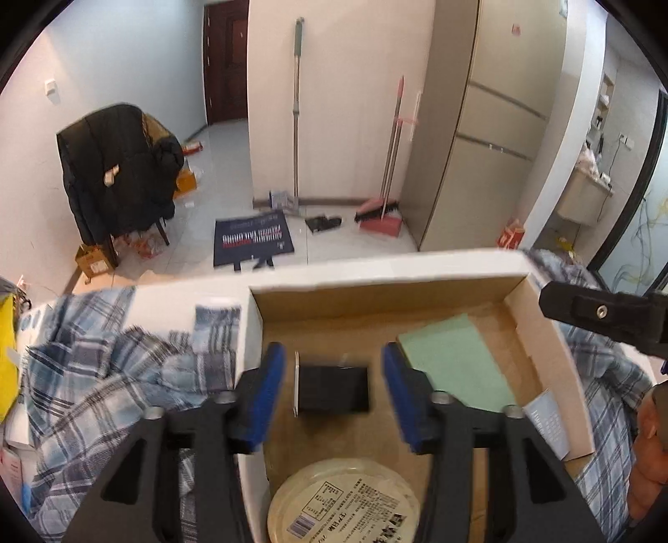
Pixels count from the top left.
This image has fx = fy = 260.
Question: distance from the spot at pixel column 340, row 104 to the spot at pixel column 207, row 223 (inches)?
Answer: About 41.4 inches

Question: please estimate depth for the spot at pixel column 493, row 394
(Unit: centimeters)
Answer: About 14.9 centimeters

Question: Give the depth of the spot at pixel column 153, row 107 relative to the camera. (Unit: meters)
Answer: About 1.638 meters

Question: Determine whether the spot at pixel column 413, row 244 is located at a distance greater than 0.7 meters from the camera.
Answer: Yes

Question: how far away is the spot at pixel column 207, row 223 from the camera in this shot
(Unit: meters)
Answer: About 1.437 meters

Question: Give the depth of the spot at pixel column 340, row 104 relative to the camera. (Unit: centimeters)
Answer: About 111.0 centimeters

